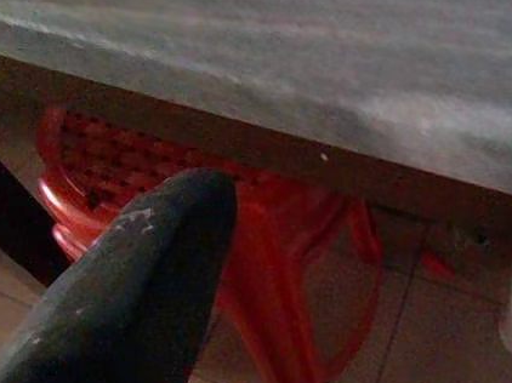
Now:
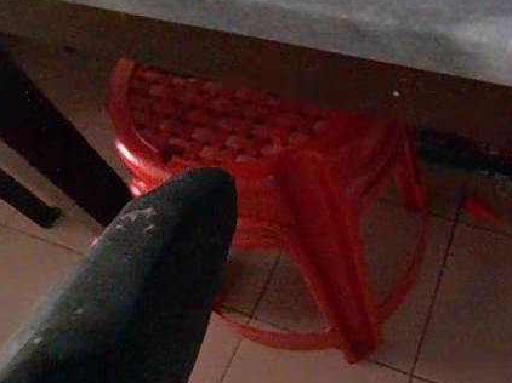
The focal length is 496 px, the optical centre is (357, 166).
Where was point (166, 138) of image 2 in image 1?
[97, 182]
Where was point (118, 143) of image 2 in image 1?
[42, 184]
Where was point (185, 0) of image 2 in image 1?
[61, 48]
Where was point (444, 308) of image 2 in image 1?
[396, 368]
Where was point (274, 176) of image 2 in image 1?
hidden
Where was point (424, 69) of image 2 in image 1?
[330, 145]
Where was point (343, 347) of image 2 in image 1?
out of view
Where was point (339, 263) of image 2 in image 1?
[280, 322]
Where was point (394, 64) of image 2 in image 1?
[298, 137]
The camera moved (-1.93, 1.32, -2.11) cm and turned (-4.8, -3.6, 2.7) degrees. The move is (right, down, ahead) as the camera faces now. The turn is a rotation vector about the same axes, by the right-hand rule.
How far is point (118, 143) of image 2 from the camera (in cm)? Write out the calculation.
Same point in image 1: (42, 184)
Lens distortion: small
Without the rotation = (42, 184) rotated by (4.8, 3.6, -2.7) degrees = (84, 156)
Disparity in x = 84 - 118 = -34 px
Pixels from centre = 84 - 357 = -273 px
Depth = (focal length * move right - pixels from centre * move ahead) / disparity = (496 * (-1.93) - (-273) * (-2.11)) / (-34) = (-957.28 - 576.03) / (-34) = -1533.31 / (-34) = 45.1 cm
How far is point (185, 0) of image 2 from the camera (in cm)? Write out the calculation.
Same point in image 1: (61, 48)
Lens distortion: small
Without the rotation = (61, 48) rotated by (4.8, 3.6, -2.7) degrees = (90, 21)
Disparity in x = 90 - 185 = -95 px
Pixels from centre = 90 - 357 = -267 px
Depth = (focal length * move right - pixels from centre * move ahead) / disparity = (496 * (-1.93) - (-267) * (-2.11)) / (-95) = (-957.28 - 563.37) / (-95) = -1520.65 / (-95) = 16.0 cm
